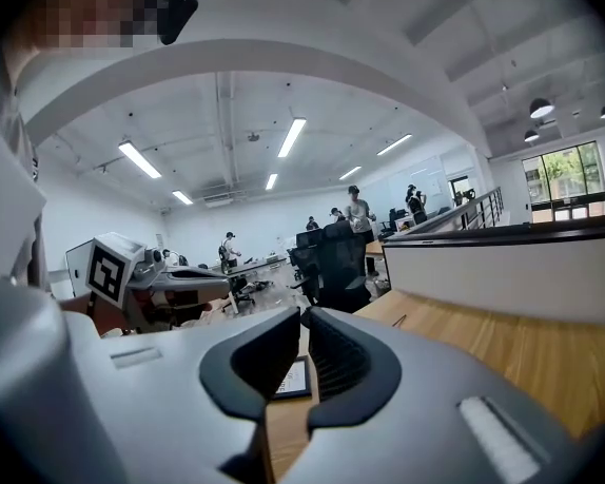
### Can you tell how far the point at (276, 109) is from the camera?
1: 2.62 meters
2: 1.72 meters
1

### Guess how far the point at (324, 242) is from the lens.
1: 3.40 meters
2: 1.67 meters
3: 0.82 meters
2

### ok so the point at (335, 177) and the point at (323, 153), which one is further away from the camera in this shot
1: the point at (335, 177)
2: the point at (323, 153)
1

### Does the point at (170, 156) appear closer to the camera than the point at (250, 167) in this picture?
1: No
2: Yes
2

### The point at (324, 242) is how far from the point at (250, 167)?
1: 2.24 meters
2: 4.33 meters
2

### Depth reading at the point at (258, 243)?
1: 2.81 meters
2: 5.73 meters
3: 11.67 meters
2

